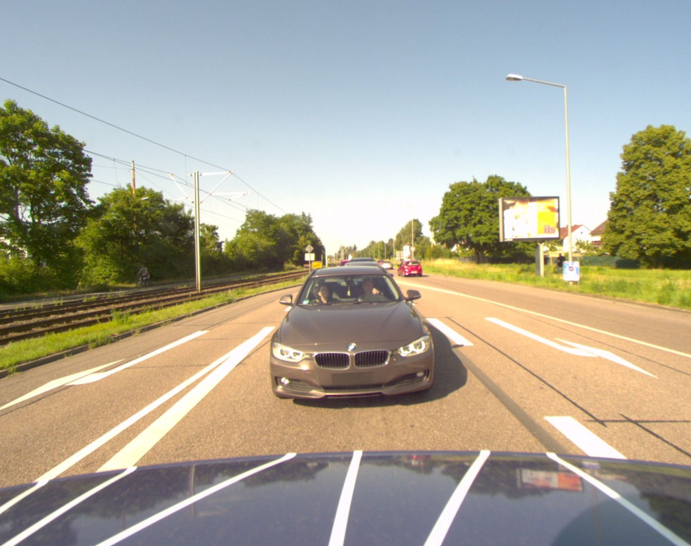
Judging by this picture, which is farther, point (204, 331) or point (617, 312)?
point (617, 312)

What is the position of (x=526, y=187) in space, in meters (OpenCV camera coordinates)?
(28.59, -13.48, 57.85)

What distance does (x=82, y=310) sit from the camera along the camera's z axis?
51.6 ft

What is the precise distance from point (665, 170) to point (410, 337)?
4492cm

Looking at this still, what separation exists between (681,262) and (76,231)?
57936 mm

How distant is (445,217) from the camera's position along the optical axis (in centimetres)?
6215

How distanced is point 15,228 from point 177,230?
18617mm

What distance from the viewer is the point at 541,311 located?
11476 millimetres

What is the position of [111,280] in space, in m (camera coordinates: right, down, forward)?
(-18.79, 0.58, 31.13)

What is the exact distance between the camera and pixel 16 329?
465 inches

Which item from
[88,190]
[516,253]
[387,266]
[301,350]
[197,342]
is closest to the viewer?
[301,350]

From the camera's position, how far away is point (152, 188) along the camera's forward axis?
35897 mm

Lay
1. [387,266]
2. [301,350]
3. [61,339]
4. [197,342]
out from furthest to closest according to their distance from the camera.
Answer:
[387,266], [61,339], [197,342], [301,350]

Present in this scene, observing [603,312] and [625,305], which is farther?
[625,305]

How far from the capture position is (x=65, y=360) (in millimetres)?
7302

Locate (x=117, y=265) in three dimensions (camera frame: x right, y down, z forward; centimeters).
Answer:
(-1844, -67, 3133)

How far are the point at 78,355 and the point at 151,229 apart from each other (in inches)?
1085

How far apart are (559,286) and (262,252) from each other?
2082 inches

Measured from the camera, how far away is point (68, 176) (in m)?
23.2

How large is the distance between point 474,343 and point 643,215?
4034 cm

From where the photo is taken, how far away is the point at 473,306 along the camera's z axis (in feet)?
41.6

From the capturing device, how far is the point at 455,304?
13.4 meters

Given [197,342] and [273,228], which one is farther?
[273,228]
